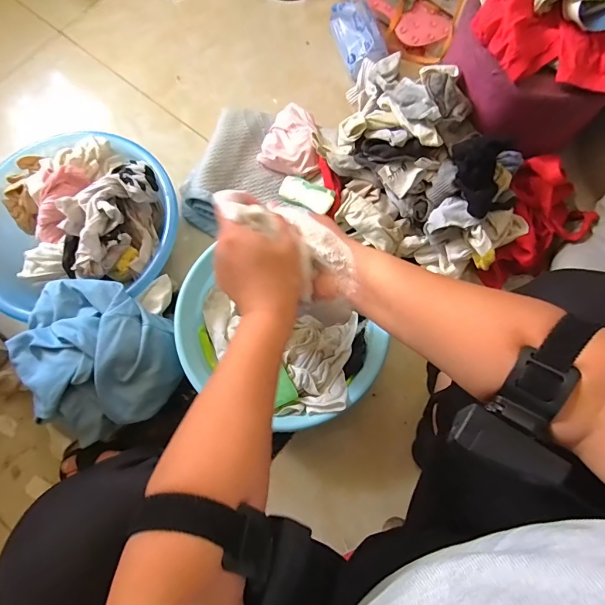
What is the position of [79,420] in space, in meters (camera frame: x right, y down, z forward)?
(-0.350, 0.186, 0.603)

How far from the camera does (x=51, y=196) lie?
65.7cm

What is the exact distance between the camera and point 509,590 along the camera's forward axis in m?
0.199

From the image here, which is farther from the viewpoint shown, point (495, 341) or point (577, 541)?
point (495, 341)

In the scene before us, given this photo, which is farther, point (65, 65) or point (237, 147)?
point (65, 65)

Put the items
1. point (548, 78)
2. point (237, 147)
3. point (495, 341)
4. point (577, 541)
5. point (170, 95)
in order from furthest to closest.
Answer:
point (170, 95), point (237, 147), point (548, 78), point (495, 341), point (577, 541)

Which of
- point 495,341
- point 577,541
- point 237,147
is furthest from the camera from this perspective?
point 237,147

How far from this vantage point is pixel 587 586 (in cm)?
17.6

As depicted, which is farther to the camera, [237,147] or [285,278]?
[237,147]

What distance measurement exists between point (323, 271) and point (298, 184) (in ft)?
1.575

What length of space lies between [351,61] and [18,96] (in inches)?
31.22

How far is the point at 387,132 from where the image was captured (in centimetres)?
68.9

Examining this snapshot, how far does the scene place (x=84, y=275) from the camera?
26.06 inches

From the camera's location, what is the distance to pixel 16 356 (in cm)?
57.9

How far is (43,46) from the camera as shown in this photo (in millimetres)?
952

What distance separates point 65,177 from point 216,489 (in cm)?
63.7

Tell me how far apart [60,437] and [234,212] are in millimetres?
616

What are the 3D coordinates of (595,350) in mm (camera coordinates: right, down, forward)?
(186, 30, 244)

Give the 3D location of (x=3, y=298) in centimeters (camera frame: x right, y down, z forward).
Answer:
(-51.2, -0.7, 65.8)

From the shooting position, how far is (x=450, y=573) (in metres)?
0.220

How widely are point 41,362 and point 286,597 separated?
505 mm

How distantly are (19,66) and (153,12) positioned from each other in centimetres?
35.8

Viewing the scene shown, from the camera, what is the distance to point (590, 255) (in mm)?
714
